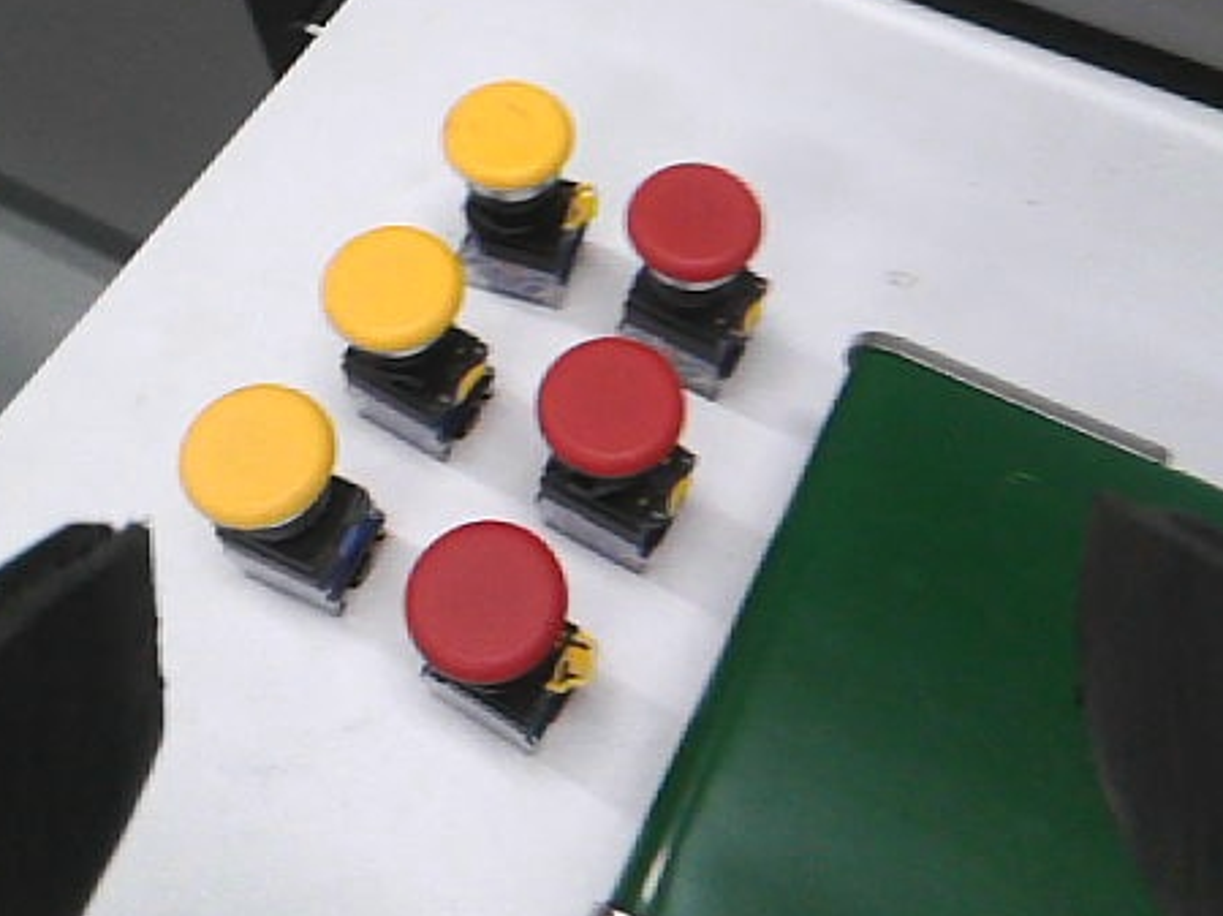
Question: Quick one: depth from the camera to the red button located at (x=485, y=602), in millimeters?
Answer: Roughly 305mm.

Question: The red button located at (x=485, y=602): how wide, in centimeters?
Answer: Roughly 3.7cm.

